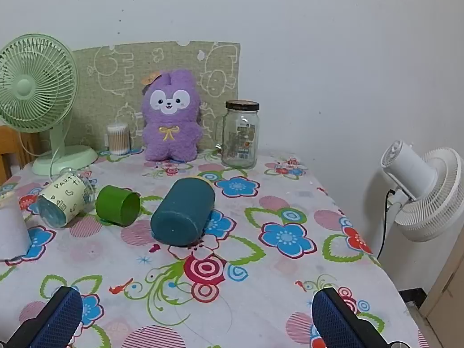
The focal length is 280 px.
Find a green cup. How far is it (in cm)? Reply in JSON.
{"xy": [115, 205], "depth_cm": 36.8}
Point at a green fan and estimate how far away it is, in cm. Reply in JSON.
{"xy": [33, 81], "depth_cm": 43.0}
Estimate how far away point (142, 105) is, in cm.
61.5
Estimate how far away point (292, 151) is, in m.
0.716
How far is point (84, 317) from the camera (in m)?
0.243
